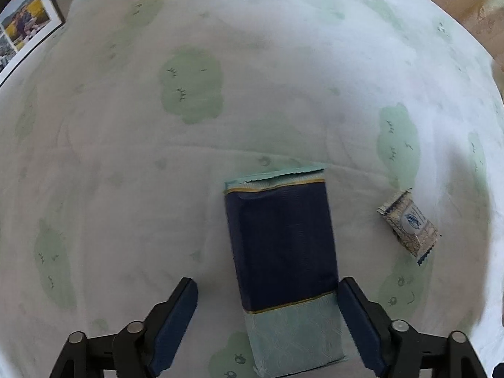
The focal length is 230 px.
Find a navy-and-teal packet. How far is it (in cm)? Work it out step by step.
Position in the image: (279, 222)
Opposite edges: (238, 280), (336, 265)
Size in the image = sqrt((336 - 238)^2 + (280 - 265)^2) = 99 px
Actual size ≈ 5.1 cm
Distance from the camera = focal length * actual size / size in the image = 230 * 5.1 / 99 = 11.8 cm
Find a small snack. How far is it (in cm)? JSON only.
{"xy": [416, 232], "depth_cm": 12.1}
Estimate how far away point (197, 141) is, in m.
0.122
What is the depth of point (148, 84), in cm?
11.8
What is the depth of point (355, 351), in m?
0.130
